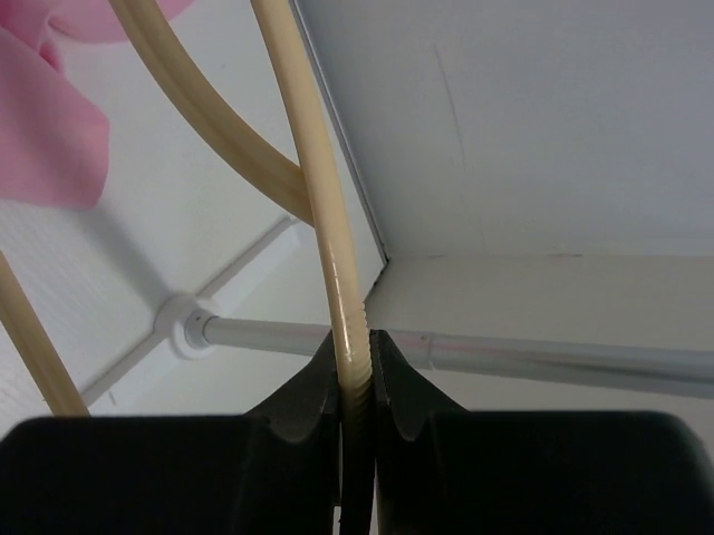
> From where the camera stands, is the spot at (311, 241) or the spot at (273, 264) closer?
The spot at (273, 264)
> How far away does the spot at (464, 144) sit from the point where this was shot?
62.7 centimetres
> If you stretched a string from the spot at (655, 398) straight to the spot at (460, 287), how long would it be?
30.4 centimetres
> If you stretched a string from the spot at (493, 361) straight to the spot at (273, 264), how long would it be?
30.1 centimetres
